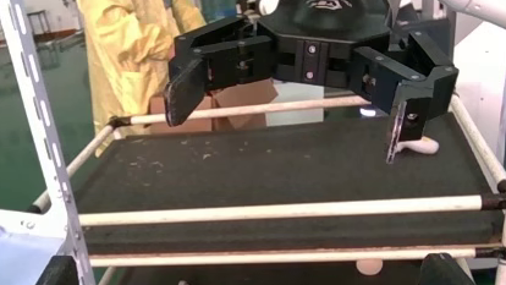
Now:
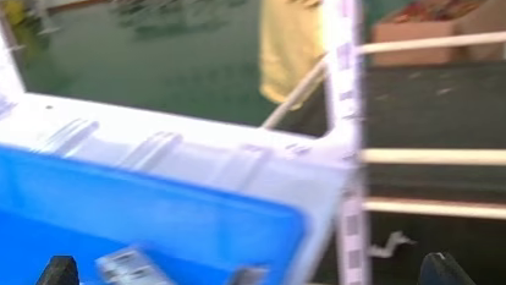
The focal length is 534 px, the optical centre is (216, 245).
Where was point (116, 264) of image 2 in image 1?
out of view
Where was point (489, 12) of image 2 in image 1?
[244, 89]
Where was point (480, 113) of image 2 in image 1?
[231, 175]
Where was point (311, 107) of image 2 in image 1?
[94, 172]
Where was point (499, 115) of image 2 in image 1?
[245, 176]
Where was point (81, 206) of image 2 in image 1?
out of view
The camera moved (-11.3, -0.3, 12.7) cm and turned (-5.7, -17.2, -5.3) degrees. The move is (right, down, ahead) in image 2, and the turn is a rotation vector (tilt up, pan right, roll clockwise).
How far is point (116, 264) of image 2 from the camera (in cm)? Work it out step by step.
Same point in image 1: out of view, so can't triangulate
Depth by eye ≈ 42.7 cm
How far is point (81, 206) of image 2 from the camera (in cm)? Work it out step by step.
Same point in image 1: out of view, so can't triangulate
Depth by eye ≈ 46.9 cm
